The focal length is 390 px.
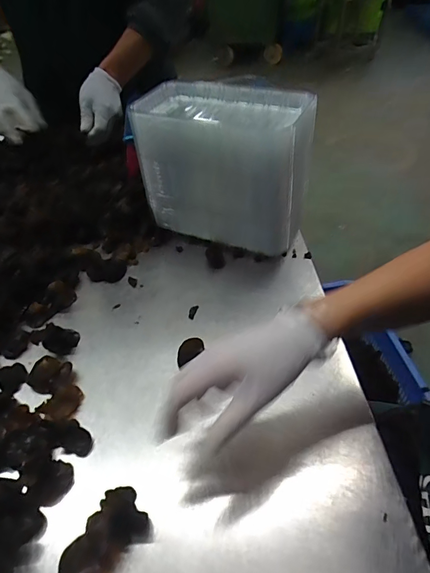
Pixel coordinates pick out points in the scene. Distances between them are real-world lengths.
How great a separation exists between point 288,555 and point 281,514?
3.1 centimetres

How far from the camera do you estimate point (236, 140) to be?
0.479 meters

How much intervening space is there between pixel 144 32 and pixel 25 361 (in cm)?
69.6

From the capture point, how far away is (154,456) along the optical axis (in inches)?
15.64

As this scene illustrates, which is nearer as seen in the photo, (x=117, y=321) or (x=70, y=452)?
(x=70, y=452)

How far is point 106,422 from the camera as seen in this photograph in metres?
0.430

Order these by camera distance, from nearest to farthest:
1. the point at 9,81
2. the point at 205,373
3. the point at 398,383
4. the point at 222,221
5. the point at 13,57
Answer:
the point at 205,373 < the point at 222,221 < the point at 9,81 < the point at 13,57 < the point at 398,383

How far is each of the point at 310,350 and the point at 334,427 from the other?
14.3 centimetres

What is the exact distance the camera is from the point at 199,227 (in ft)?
2.050

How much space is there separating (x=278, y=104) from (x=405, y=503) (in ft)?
1.708

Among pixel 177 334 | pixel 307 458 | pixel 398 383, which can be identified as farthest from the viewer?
pixel 398 383

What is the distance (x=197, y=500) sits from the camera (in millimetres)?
368

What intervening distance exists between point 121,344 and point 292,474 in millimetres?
255

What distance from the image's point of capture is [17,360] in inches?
19.37

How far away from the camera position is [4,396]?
1.493 ft

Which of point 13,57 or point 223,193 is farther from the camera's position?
point 13,57

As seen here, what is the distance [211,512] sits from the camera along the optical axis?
1.187 ft

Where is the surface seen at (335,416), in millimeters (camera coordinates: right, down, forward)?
(131, 141, 427)

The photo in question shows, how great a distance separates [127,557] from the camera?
337 mm

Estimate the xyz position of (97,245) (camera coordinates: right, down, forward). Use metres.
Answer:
(-0.194, -0.069, 0.650)

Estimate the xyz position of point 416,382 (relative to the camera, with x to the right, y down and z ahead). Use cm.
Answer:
(55.6, 26.5, 108.3)

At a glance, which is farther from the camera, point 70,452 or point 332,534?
point 70,452

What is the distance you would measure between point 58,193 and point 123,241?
14.7cm
